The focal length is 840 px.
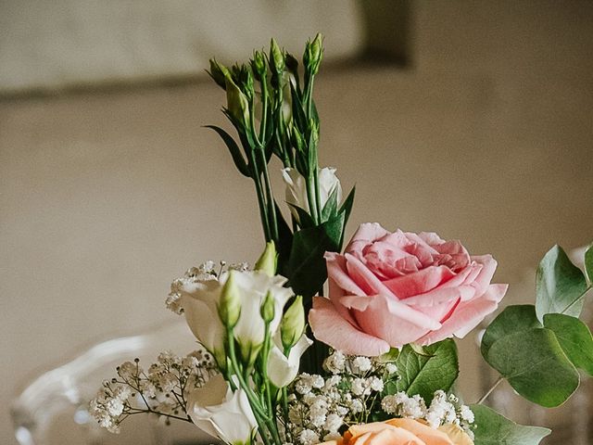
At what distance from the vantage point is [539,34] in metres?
1.75

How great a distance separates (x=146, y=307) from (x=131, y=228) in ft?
0.54

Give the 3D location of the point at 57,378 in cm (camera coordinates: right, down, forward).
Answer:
(-36, 24, 128)

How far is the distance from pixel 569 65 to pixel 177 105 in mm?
822

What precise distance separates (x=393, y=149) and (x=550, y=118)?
0.35 m

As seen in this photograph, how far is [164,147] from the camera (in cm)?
165

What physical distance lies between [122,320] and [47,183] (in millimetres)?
308

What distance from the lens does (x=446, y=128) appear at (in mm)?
1735

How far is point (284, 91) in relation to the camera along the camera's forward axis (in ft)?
1.95

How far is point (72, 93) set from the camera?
1610mm

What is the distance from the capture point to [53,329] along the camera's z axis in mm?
1675

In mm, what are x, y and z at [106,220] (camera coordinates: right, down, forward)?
(-372, -5, 1649)

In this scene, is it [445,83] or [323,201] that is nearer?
[323,201]

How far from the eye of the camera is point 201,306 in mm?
465

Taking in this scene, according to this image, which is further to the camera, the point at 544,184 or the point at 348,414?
the point at 544,184

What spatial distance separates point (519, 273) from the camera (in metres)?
1.81

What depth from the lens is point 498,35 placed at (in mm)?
1732

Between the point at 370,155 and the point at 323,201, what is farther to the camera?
the point at 370,155

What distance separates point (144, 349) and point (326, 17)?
0.74 metres

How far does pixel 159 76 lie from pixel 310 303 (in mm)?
1123

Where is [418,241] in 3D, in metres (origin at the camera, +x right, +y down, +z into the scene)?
(0.08, 0.01, 0.57)
